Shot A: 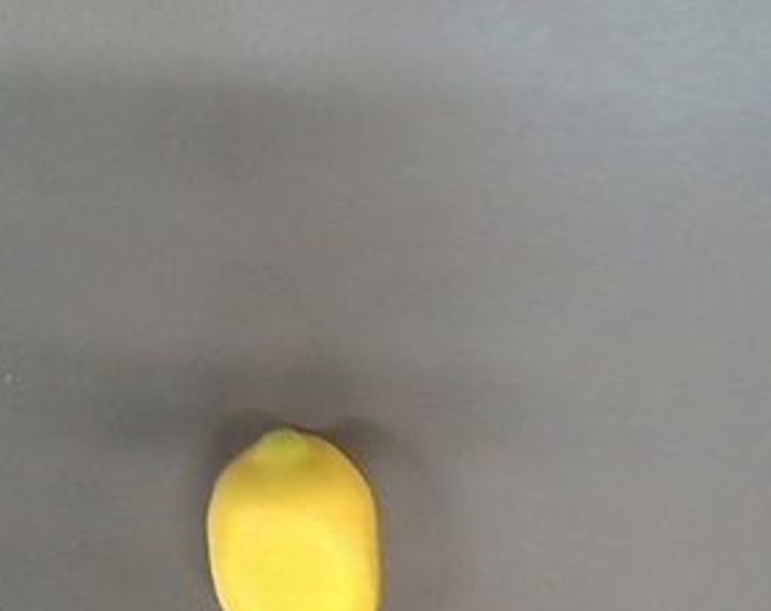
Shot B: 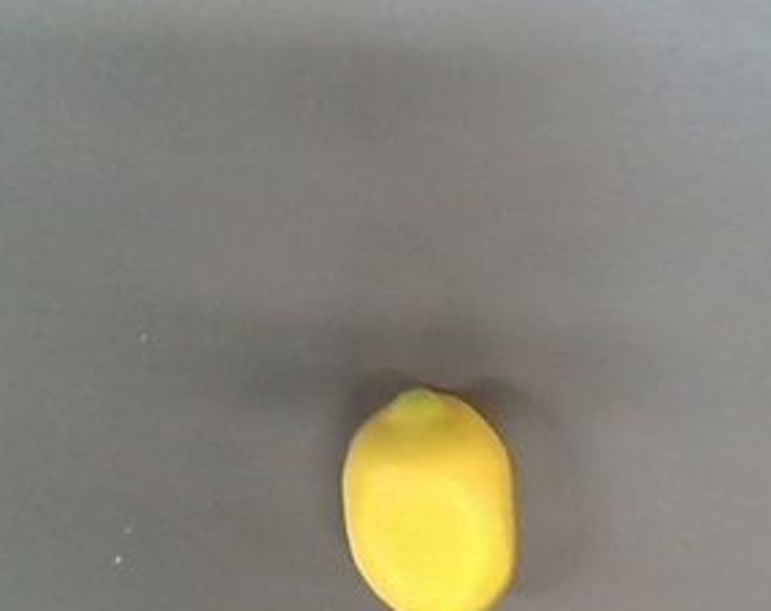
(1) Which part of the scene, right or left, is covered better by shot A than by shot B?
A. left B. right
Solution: B. right
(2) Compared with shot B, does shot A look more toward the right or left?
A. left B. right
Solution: B. right
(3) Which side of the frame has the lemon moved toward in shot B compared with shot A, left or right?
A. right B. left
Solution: A. right
